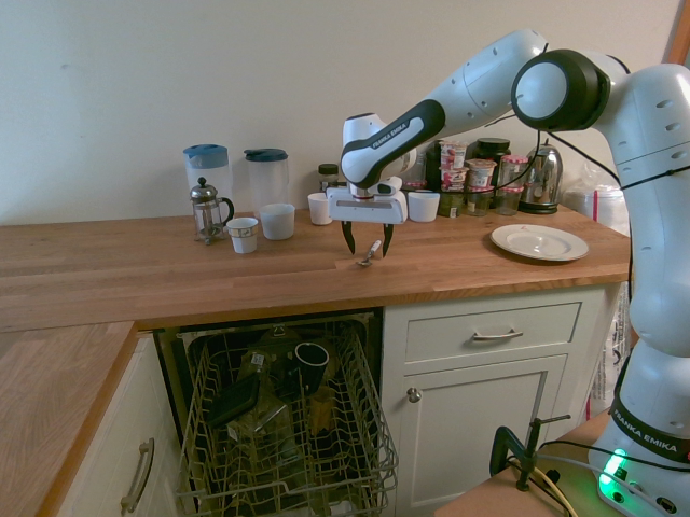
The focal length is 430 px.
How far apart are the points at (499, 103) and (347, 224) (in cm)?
49.8
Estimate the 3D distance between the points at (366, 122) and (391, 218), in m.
0.231
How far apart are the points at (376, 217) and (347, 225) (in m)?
0.088
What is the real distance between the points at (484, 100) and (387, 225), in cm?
42.0
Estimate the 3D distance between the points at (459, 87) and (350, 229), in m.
0.474
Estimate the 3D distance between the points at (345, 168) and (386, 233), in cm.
24.9
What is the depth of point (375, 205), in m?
1.033
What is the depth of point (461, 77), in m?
0.704
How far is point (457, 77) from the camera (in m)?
0.712
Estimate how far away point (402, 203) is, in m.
1.008
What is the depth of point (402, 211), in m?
1.010
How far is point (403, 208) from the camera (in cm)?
101.3
